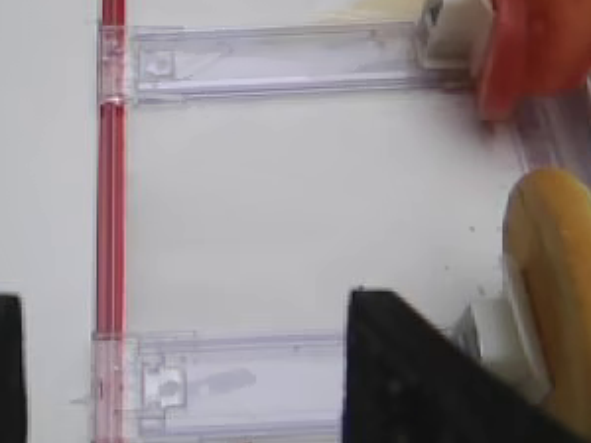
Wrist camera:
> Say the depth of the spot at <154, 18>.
41.1 cm from the camera.
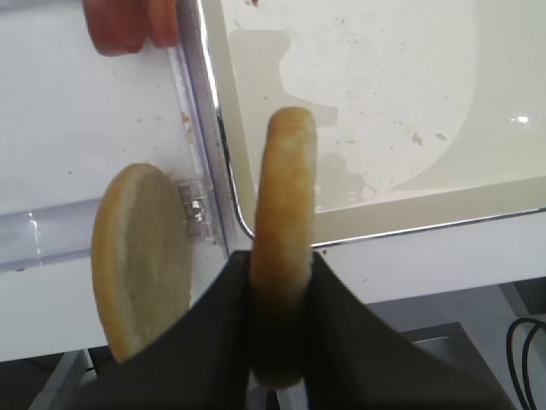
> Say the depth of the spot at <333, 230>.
24.1 cm from the camera.
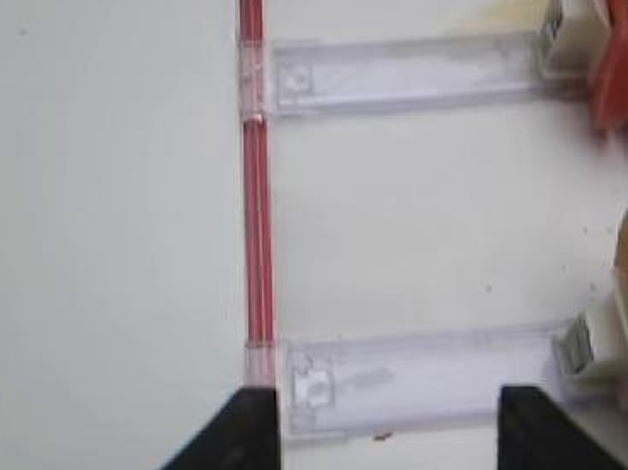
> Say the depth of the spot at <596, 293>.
32.8 cm from the camera.
